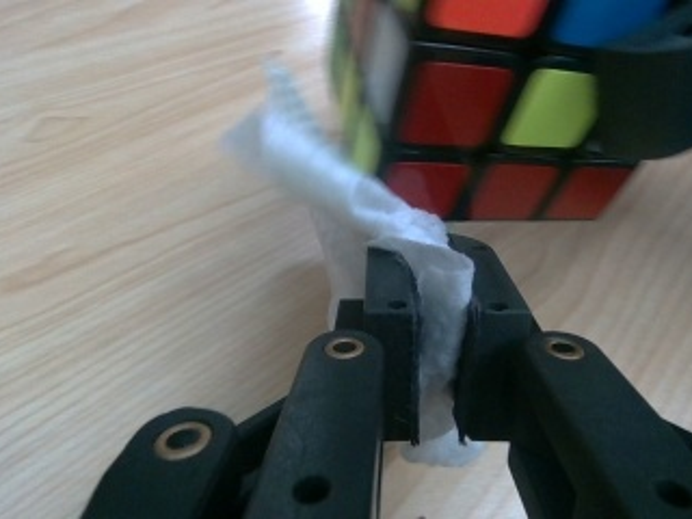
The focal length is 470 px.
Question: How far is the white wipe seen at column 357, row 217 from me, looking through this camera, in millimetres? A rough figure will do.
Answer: approx. 96 millimeters

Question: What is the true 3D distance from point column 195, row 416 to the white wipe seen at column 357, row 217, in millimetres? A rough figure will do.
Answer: approx. 50 millimeters

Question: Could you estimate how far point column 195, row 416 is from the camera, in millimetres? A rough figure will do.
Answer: approx. 62 millimeters

